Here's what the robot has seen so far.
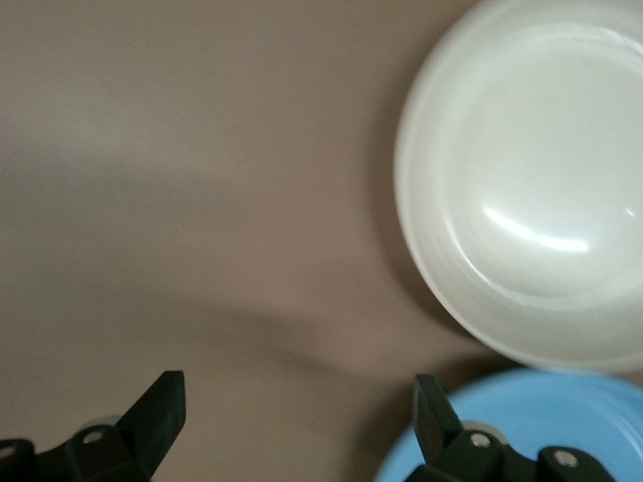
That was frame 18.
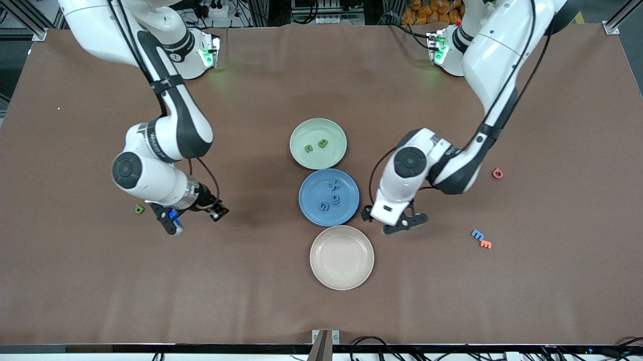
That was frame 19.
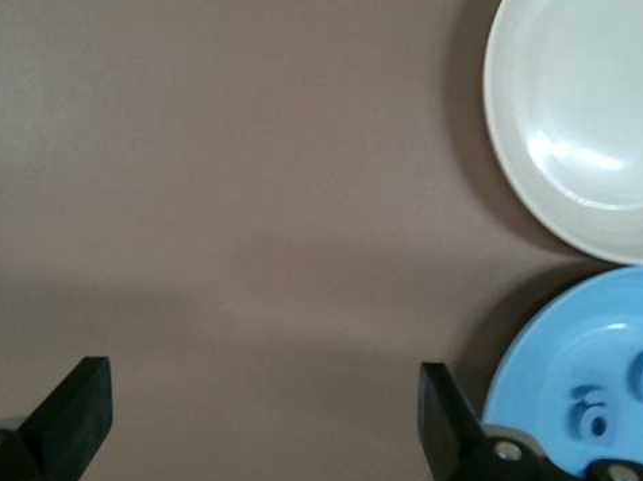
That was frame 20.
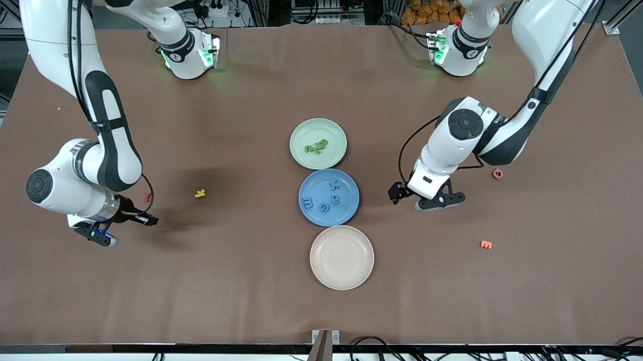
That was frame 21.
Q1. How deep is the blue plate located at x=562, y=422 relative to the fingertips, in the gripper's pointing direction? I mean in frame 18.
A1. 0.049 m

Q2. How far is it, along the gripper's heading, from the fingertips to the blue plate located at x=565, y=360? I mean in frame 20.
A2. 0.131 m

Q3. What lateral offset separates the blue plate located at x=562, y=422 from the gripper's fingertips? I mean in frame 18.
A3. right: 0.143 m

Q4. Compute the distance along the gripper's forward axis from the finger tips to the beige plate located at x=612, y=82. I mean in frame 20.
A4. 0.151 m

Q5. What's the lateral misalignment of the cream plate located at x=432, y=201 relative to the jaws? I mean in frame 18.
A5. right: 0.068 m

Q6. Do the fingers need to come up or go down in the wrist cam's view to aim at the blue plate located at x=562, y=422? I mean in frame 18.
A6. down

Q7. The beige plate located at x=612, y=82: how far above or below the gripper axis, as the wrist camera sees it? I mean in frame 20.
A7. up: 0.112 m

